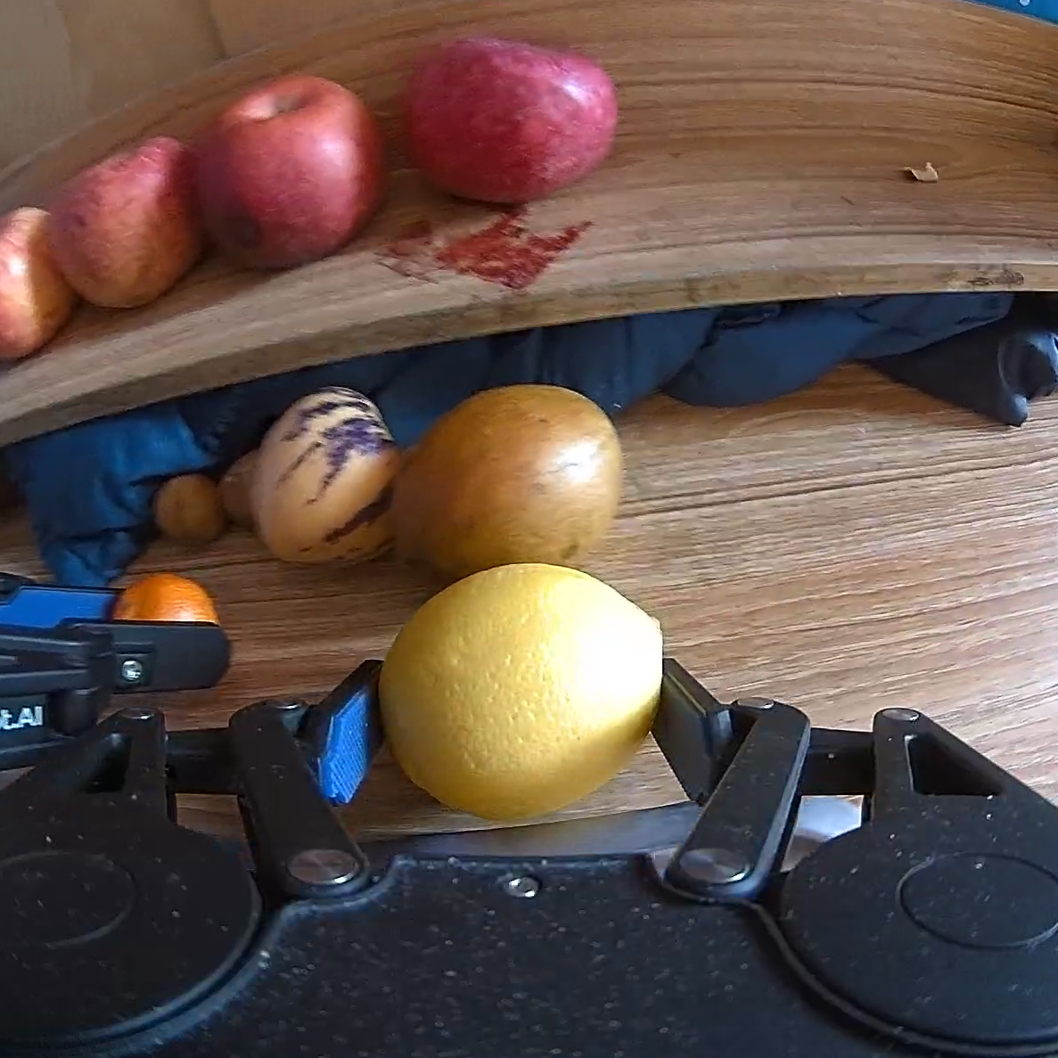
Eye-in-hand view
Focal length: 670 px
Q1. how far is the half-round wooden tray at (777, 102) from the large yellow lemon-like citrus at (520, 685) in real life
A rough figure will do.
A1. 10 in

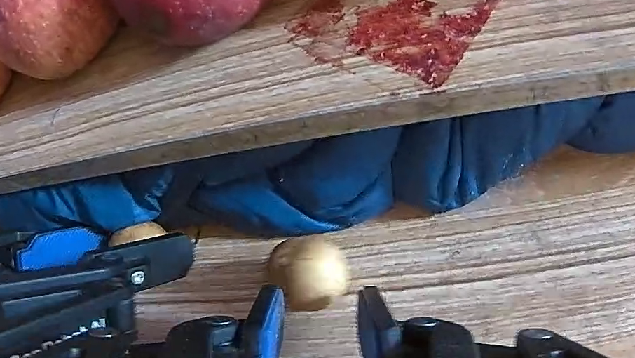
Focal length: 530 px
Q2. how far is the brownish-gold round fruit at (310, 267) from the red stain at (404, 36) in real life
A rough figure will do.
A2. 3 in

